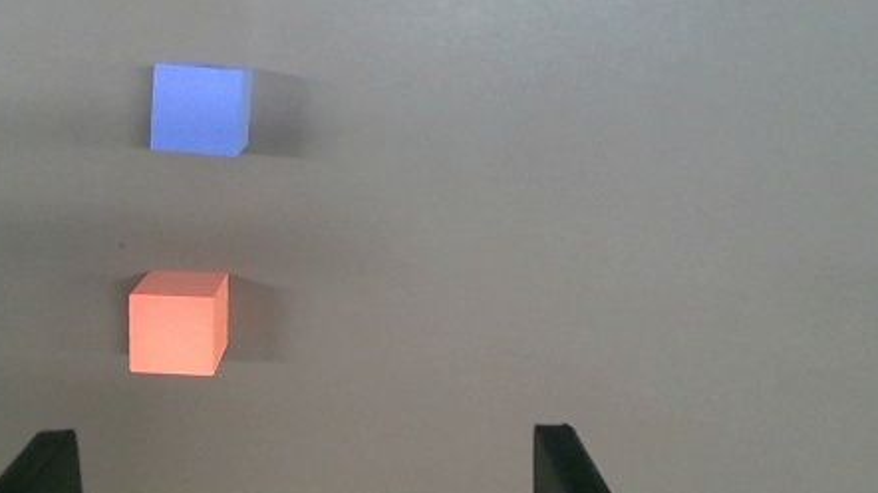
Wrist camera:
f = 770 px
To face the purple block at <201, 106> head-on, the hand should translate 9.4 centimetres left and 5.4 centimetres up.
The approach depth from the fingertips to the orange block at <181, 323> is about 38.7 centimetres.
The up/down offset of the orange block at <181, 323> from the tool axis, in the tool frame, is 10.4 centimetres down.
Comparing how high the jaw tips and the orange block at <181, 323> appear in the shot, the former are lower.
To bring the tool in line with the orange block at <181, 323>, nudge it left.
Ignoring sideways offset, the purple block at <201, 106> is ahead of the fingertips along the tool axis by 37.5 centimetres.
